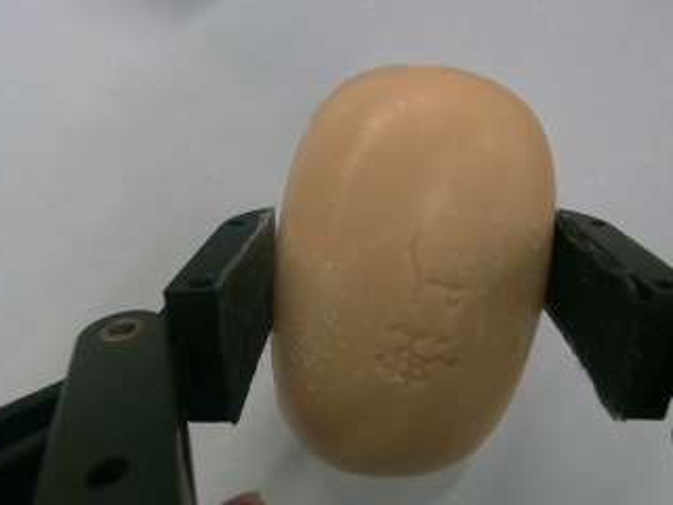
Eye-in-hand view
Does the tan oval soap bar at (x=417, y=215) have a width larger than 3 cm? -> yes
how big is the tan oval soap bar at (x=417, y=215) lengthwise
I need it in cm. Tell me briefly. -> At full length, the tan oval soap bar at (x=417, y=215) measures close to 8.3 cm.
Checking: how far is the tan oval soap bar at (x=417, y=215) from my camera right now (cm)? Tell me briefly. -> Looking through the camera, the tan oval soap bar at (x=417, y=215) is about 8.2 cm away.
